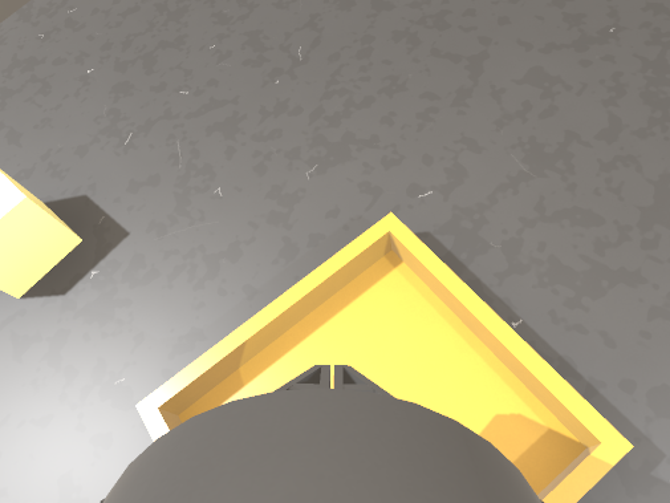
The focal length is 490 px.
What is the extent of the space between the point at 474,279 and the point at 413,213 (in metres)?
0.04

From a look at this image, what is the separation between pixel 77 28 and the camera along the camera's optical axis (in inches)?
13.21

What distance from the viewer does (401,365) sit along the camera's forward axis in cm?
19.0

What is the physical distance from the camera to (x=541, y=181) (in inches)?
8.71

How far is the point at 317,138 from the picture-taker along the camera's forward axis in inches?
10.03

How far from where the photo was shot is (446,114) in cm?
24.8

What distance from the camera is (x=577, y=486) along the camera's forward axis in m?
0.15

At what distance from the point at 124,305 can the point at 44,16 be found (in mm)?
253

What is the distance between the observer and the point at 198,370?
0.608 feet

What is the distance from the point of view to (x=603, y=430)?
0.15 meters

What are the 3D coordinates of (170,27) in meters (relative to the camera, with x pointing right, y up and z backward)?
(-0.108, 0.147, -0.319)

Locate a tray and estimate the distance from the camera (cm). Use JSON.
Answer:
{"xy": [413, 356], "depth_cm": 19.1}

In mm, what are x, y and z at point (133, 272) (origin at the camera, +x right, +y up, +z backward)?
(-97, -10, -235)

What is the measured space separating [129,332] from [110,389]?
25 millimetres

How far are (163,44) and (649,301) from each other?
0.30 m

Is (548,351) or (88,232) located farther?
(88,232)

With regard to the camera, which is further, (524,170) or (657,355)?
(524,170)

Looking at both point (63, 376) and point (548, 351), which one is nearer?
point (548, 351)
